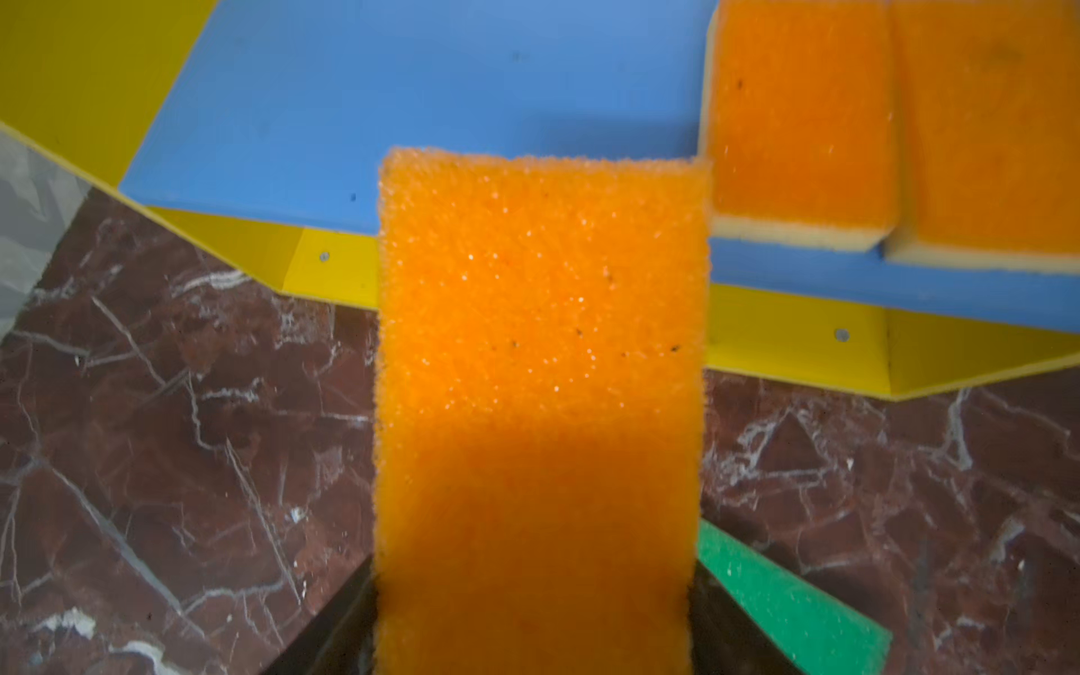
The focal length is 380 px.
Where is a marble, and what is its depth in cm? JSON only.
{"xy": [185, 387], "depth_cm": 34.1}
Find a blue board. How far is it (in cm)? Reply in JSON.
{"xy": [313, 82], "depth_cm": 22.7}
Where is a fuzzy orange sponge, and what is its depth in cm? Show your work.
Position in the image: (545, 279)
Edge pixels: (377, 412), (702, 419)
Size in the image = sqrt((702 - 377)**2 + (419 - 412)**2) = 325 px
Physical size ~ 6.5 cm
Distance = focal length * physical size / size in the image = 380 * 6.5 / 325 = 7.6 cm
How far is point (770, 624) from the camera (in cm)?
22.6
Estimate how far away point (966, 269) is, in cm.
15.3
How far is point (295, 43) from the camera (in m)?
0.238
